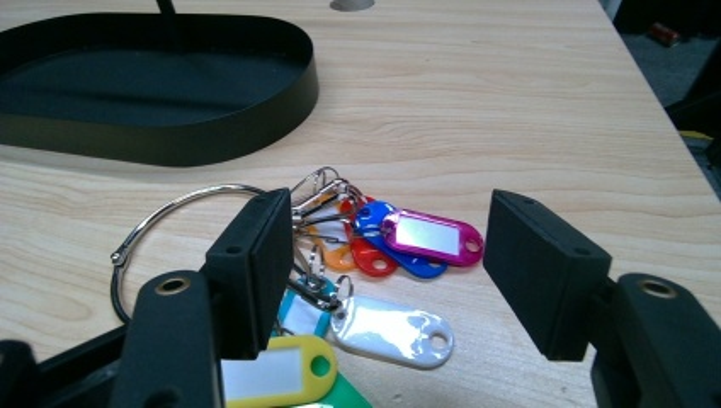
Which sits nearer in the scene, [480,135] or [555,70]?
[480,135]

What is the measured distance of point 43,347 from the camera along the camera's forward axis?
0.491 feet

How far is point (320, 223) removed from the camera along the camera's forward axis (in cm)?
18.2

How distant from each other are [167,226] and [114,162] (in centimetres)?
7.9

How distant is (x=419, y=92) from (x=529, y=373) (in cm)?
19.7

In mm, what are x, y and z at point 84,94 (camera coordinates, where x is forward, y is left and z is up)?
(295, 222, 88)

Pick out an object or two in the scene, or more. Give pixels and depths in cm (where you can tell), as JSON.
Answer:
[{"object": "large metal ring", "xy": [170, 213]}, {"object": "black oval tray", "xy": [153, 84], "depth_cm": 29.8}]

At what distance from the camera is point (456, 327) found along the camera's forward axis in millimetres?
146

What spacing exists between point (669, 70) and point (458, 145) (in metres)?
1.849

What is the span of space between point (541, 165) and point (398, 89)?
11.7 cm

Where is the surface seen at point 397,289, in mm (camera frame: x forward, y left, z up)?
(158, -16, -37)

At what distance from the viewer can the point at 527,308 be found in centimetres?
8.3

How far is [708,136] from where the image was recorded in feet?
3.733

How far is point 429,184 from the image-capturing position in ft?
0.663

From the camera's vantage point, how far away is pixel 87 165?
231mm

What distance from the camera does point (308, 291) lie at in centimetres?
15.2

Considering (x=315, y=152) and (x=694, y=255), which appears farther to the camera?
(x=315, y=152)

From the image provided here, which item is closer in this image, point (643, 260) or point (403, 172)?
point (643, 260)
